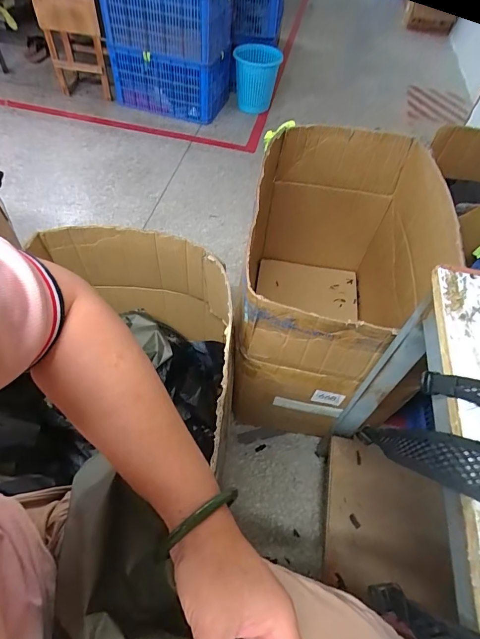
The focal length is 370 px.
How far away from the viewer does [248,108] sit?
81.51 inches

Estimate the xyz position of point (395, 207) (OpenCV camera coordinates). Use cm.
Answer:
(49.2, -35.5, 117.8)

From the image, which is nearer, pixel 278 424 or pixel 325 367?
pixel 325 367

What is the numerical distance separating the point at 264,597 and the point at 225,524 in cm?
4.8

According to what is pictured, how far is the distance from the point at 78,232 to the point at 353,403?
2.368 ft

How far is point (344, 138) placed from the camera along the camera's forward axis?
1065 mm

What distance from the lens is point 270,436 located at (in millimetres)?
1114

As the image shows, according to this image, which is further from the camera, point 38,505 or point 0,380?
point 38,505

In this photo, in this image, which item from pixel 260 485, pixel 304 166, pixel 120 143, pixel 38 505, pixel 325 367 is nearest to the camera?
pixel 38 505

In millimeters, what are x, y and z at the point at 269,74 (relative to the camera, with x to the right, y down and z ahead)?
(156, -1319, 2003)

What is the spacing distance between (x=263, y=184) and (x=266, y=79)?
47.29 inches

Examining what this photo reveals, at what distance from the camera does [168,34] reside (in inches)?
68.10

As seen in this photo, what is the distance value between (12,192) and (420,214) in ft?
5.191

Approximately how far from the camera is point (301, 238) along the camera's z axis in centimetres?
140.3

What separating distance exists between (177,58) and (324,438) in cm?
184.4

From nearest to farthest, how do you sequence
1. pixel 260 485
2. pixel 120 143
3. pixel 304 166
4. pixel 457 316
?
pixel 457 316 → pixel 260 485 → pixel 304 166 → pixel 120 143

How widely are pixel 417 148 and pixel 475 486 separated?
0.949 meters

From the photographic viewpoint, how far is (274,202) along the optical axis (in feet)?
4.235

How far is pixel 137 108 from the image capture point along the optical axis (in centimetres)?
211.7

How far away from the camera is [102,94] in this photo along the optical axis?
211.1 centimetres

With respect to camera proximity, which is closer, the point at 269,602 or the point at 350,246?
the point at 269,602

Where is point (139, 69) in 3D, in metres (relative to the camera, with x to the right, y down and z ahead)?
(-0.512, -1.275, 1.901)

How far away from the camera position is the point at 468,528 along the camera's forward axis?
344mm
